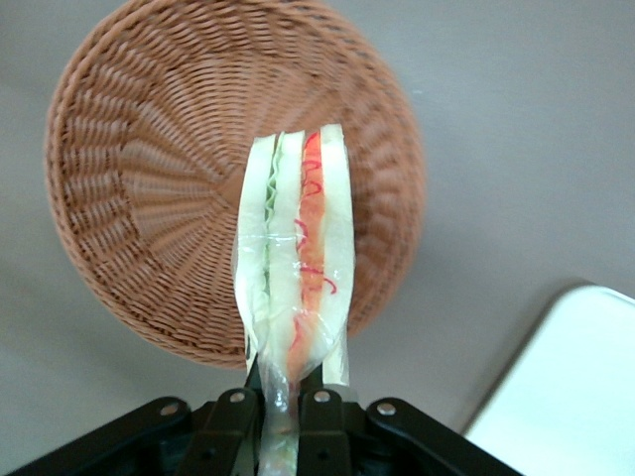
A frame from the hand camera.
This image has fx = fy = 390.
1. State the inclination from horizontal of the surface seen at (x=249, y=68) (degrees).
1
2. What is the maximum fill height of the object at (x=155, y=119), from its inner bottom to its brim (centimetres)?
4.9
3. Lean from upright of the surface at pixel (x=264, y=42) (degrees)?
29
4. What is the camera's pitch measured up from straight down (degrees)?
16
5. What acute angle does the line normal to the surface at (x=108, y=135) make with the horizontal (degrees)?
29
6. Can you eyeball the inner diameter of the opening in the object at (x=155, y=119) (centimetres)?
27.7
